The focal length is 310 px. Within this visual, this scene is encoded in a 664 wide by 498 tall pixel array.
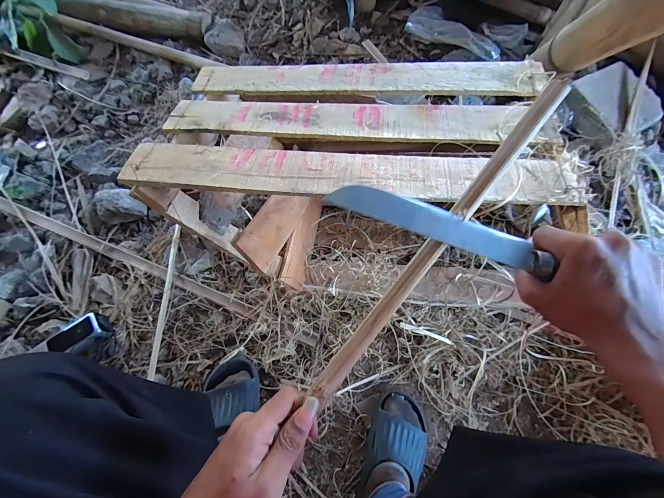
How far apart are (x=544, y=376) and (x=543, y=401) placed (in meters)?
0.047

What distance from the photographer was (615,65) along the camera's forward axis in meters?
0.898

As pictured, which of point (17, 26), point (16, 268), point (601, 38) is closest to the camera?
point (601, 38)

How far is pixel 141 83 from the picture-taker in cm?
94.7

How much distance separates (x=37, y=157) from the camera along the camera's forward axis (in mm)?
837

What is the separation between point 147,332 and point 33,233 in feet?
1.250

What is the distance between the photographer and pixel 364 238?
2.290 ft

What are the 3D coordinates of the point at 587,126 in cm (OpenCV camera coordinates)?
(69.0, -33.1, 84.6)

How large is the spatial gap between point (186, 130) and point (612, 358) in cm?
58.0

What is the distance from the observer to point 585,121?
0.848m

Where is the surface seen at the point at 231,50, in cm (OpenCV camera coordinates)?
(-31.6, -62.3, 98.4)

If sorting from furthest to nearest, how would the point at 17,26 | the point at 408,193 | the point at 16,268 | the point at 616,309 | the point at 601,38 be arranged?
1. the point at 17,26
2. the point at 16,268
3. the point at 601,38
4. the point at 408,193
5. the point at 616,309

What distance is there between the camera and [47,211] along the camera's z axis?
0.767 m

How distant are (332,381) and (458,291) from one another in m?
0.485

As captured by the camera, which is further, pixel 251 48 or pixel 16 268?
pixel 251 48

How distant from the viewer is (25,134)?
0.864 meters

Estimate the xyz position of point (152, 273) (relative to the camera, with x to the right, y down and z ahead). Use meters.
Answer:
(-0.402, 0.055, 0.704)

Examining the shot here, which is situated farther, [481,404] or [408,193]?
[481,404]

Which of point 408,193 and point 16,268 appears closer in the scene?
point 408,193

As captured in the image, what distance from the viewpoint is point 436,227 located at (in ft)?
0.816

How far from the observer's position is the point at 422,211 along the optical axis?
0.250 metres

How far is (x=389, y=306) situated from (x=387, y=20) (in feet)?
3.896

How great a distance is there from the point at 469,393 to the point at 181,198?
0.647 metres
